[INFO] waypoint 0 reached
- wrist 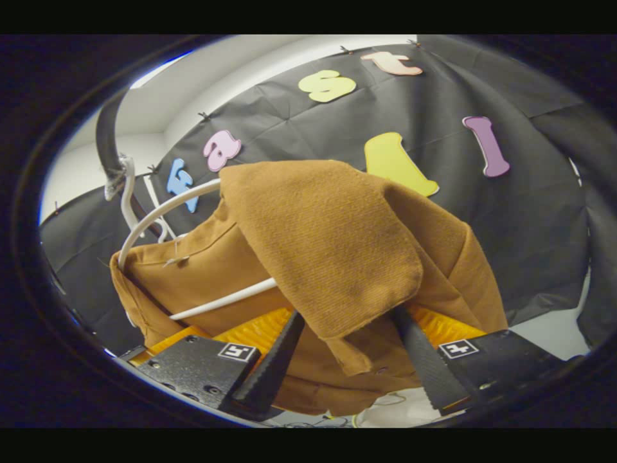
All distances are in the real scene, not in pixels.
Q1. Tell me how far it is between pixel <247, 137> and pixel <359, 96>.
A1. about 21.5 inches

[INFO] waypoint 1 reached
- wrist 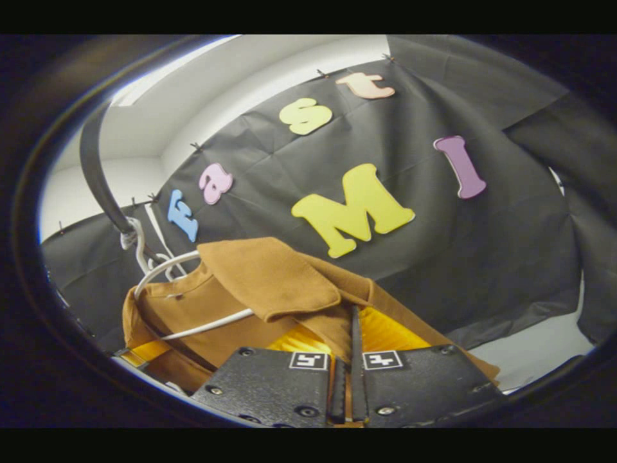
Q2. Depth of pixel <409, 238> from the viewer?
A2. about 28.1 inches

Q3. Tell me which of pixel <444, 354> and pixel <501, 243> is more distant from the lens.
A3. pixel <501, 243>

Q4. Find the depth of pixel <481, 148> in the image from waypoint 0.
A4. about 18.7 inches

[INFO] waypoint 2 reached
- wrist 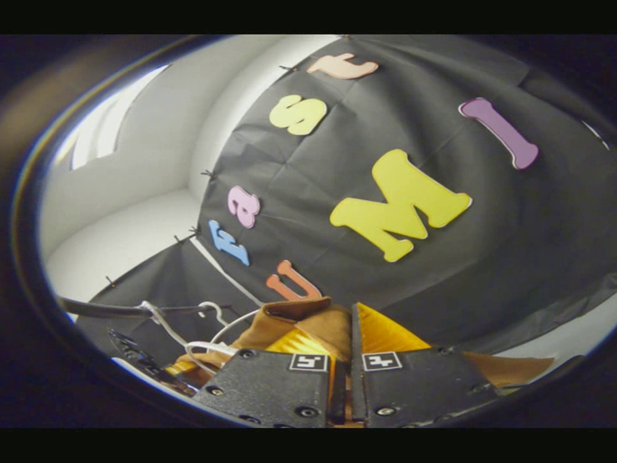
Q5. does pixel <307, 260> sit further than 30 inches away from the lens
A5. yes

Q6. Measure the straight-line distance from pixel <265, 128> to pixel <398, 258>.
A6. about 30.9 inches

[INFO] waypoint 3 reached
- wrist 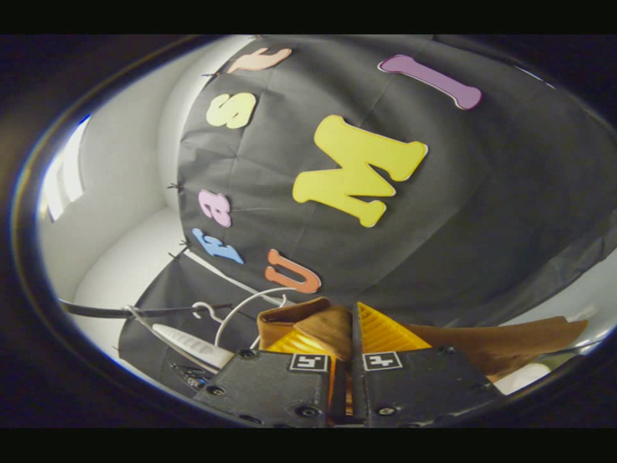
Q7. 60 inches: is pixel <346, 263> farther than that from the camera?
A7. no

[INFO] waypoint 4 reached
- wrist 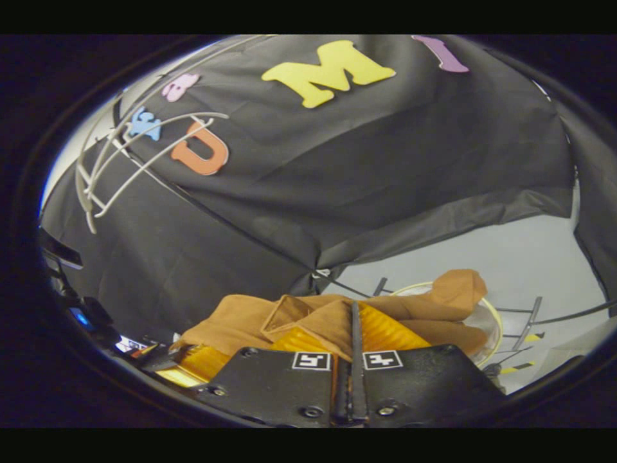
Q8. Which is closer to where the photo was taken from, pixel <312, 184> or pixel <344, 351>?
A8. pixel <344, 351>

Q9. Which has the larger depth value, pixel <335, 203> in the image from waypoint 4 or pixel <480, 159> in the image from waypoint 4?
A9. pixel <335, 203> in the image from waypoint 4

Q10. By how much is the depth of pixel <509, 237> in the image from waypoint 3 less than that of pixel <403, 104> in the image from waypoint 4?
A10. 3.8 inches

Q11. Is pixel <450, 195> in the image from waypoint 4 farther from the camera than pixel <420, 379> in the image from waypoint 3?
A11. yes

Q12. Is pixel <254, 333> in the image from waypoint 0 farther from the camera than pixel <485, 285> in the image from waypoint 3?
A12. no

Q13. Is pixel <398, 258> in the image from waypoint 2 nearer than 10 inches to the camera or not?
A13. no

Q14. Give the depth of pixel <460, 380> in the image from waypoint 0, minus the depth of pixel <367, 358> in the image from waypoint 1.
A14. -1.1 inches

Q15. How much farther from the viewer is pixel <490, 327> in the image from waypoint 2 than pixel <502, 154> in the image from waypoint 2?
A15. about 8.6 inches

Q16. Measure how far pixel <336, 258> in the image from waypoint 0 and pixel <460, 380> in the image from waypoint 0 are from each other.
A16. about 3.4 inches

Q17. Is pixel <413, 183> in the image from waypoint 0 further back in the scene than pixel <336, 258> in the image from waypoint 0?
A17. yes

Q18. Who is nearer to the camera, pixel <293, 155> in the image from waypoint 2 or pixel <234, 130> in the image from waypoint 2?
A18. pixel <293, 155> in the image from waypoint 2

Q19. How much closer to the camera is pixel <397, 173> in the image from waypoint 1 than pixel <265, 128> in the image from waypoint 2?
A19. 4.1 inches

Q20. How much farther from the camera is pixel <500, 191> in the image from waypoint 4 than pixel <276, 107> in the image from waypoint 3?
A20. 5.9 inches

